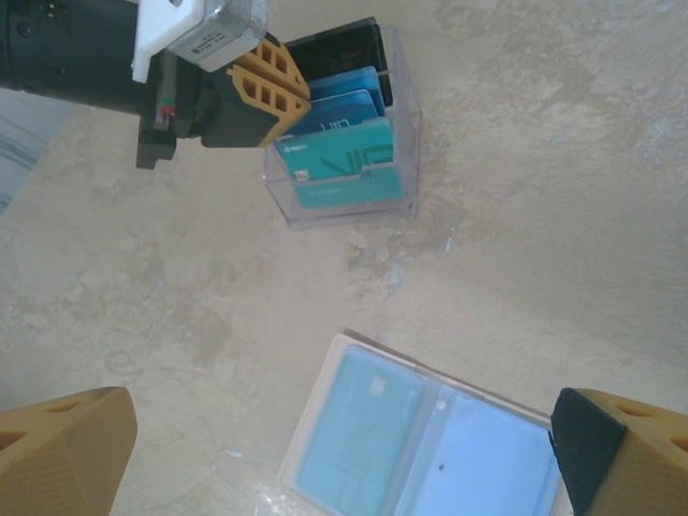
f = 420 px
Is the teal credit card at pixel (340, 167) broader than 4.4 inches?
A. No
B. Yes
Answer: A.
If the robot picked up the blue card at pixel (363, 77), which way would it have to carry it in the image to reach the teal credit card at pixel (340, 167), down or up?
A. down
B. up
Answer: A.
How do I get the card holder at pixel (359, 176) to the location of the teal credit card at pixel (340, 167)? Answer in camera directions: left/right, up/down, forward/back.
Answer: 0.5 inches to the left, then 0.4 inches up, then 0.6 inches forward
